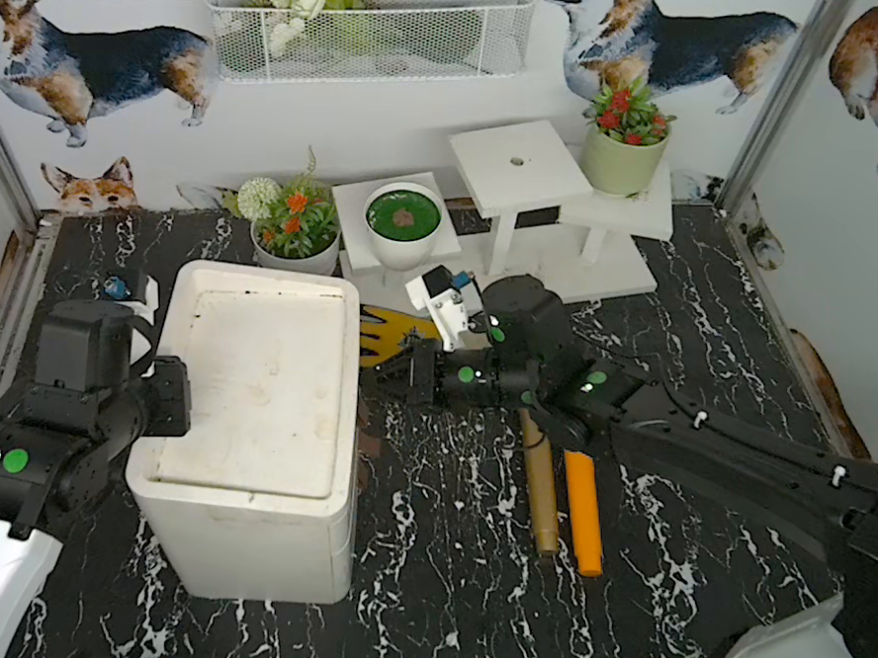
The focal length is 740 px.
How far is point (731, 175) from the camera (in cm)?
123.4
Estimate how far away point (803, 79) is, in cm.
106.1
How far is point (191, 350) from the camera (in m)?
0.777
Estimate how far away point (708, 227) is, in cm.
122.5
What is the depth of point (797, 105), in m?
1.090
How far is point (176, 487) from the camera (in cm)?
64.4
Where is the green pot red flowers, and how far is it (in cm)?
(626, 135), 97.2 cm
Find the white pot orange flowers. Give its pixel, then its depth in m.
(296, 223), 0.977 m
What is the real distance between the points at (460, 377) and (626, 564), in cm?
36.7
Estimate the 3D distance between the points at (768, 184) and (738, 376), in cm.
35.2
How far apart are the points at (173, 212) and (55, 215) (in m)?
0.201
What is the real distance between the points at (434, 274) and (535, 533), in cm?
36.0
